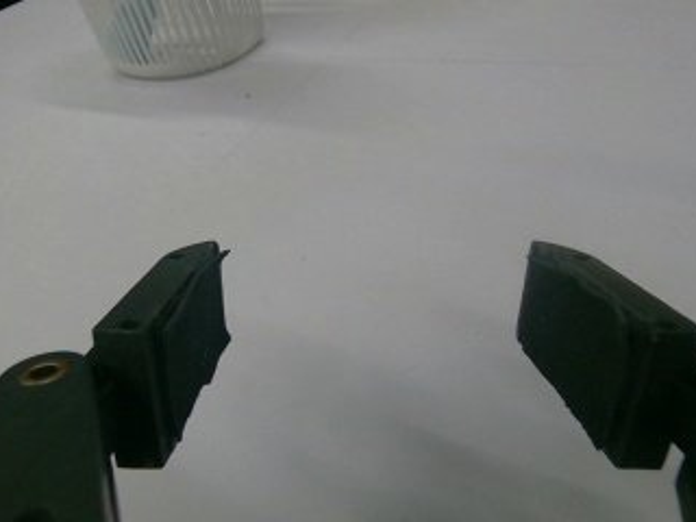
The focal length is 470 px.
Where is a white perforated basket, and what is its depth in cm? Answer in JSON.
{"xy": [166, 38], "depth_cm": 30.6}
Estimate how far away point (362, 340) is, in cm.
15.3
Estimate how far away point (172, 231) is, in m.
0.210
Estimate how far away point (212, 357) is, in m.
0.095
